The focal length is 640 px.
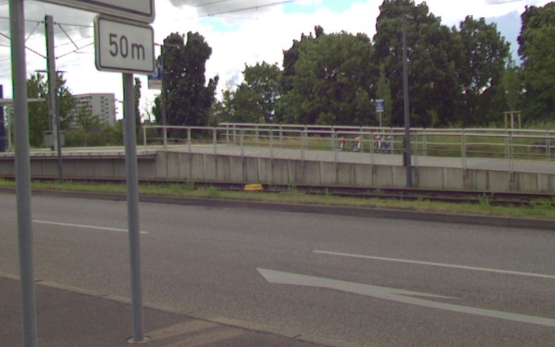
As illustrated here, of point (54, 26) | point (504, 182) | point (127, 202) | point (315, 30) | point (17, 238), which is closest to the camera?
point (17, 238)

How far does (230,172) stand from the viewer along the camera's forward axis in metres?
22.0

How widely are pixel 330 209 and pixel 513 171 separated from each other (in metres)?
6.96

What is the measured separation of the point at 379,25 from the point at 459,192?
29.1 metres

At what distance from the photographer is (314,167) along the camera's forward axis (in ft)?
65.7

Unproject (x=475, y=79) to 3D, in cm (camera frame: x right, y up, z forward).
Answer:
(1481, 691, 4885)

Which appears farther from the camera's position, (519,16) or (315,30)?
(315,30)

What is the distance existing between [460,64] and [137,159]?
93.0 feet

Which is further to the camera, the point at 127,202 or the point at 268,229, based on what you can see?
the point at 127,202

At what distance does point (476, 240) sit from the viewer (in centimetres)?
884

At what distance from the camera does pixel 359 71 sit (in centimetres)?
4491

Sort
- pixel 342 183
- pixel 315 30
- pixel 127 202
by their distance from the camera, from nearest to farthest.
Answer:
pixel 127 202 < pixel 342 183 < pixel 315 30

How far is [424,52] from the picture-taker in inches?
1676

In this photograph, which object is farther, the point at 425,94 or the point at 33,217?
the point at 425,94

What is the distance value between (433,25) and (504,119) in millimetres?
7886

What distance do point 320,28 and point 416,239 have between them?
43.7m

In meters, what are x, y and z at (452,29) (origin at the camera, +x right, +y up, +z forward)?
(13.10, 10.55, 48.45)

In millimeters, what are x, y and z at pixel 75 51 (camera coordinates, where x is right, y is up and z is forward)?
(-10075, 5918, 31464)

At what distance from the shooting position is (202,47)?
186ft

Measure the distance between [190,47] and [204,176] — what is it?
1417 inches

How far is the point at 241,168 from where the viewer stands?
21.7 meters

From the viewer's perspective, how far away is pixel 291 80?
149ft

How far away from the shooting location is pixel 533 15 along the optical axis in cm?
4396
